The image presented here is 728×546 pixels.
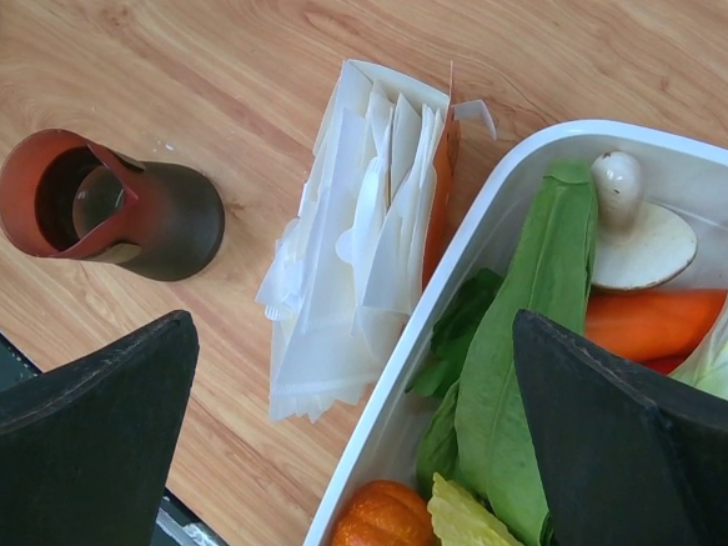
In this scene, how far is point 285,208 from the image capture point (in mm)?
402

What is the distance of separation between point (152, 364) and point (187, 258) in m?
0.279

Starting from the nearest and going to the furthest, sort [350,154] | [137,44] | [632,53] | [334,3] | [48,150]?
[350,154], [48,150], [632,53], [334,3], [137,44]

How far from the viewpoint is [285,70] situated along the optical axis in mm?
406

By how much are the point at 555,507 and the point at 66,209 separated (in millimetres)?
330

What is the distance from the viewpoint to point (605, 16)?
364 mm

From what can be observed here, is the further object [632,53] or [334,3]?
[334,3]

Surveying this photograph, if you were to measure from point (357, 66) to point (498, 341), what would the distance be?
163mm

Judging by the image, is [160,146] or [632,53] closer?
[632,53]

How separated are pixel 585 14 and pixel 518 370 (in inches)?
12.62

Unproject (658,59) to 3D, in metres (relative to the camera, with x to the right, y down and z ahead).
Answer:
(0.197, -0.143, 0.356)

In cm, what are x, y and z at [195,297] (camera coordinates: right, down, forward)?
(-13.0, 1.9, 41.2)

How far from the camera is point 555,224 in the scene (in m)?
0.279

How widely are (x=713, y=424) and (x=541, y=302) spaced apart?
21.6 centimetres

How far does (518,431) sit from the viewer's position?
0.941ft

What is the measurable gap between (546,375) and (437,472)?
0.813ft

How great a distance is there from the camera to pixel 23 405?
0.082 meters

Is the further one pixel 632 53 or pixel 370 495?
pixel 632 53

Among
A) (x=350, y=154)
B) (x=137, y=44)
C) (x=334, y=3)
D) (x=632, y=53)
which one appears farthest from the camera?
(x=137, y=44)

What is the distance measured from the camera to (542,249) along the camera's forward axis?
0.921 feet

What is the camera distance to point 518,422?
0.938ft

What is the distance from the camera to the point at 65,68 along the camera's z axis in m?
0.444

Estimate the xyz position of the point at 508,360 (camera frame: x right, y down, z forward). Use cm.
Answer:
(7.8, 4.7, 29.1)
